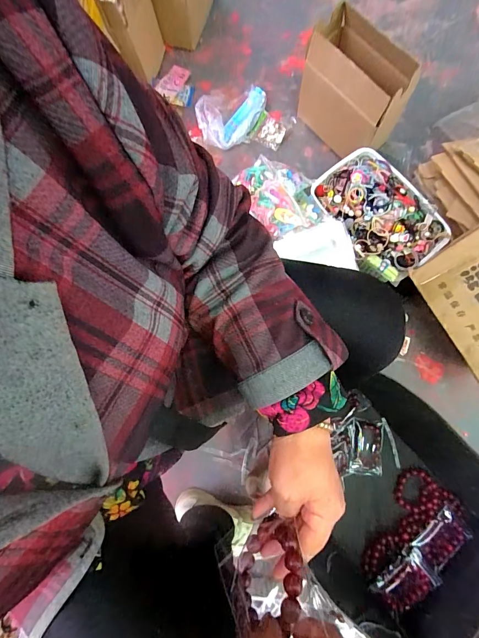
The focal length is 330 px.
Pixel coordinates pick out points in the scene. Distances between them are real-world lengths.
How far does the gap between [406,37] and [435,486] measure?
1.22 metres

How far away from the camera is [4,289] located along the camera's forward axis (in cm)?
13.6

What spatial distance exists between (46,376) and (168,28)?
125.3 cm

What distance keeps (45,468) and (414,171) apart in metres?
0.95

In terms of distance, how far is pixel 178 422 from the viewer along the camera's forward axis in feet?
1.07

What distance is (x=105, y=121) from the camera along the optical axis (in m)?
0.15

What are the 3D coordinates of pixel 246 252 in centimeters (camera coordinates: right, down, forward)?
(0.7, -6.0, 29.9)

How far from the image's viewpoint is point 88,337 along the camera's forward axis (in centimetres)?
19.4

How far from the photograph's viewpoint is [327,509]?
263mm

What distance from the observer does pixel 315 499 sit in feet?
0.86

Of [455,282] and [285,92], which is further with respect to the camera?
[285,92]

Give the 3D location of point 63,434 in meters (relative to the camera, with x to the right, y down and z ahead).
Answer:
(-0.097, 0.064, 0.183)

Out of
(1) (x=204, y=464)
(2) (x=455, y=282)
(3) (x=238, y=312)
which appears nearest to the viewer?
(3) (x=238, y=312)

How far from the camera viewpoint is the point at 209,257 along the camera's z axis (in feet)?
0.93

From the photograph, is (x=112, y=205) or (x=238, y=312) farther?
(x=238, y=312)

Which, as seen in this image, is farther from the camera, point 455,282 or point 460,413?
point 460,413

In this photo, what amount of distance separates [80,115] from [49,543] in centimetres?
25.5

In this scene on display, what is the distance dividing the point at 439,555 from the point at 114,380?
2.654ft

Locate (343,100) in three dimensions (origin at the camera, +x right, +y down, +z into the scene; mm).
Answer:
(231, -483, 734)

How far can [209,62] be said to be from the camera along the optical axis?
1.02 metres

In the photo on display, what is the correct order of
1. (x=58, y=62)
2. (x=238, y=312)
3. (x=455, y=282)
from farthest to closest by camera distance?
(x=455, y=282)
(x=238, y=312)
(x=58, y=62)

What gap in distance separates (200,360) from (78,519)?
186mm

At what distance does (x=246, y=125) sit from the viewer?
87.7 cm
